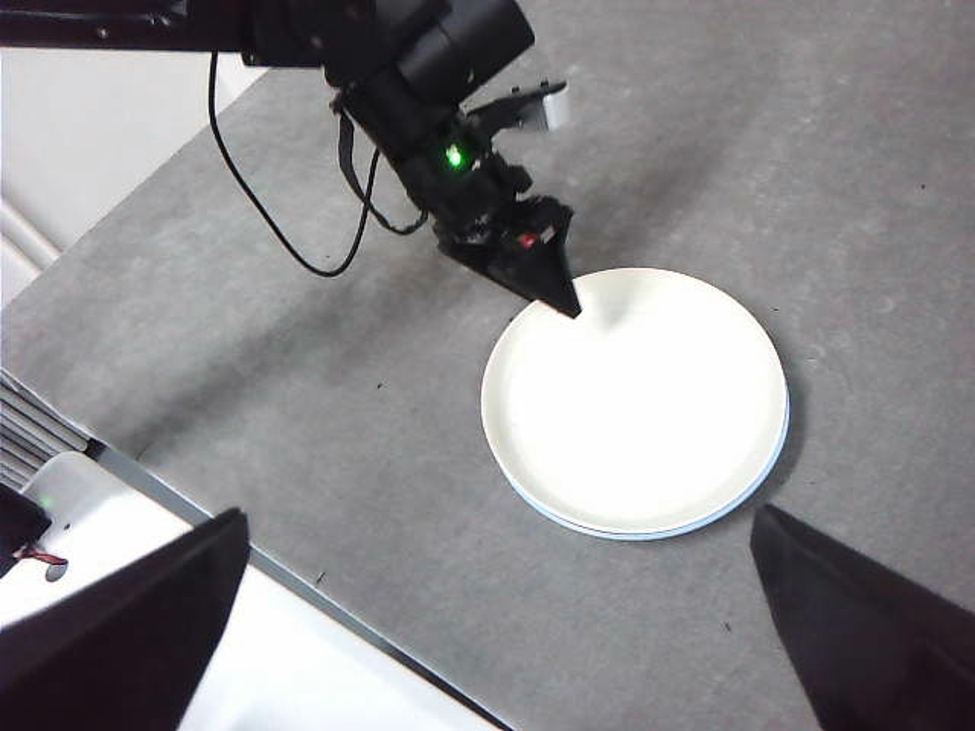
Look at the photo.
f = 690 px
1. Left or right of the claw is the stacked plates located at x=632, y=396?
right
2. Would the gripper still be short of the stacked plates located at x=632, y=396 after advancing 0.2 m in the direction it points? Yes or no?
yes
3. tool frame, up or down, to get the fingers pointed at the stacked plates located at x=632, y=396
down
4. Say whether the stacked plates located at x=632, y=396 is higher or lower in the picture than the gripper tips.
higher
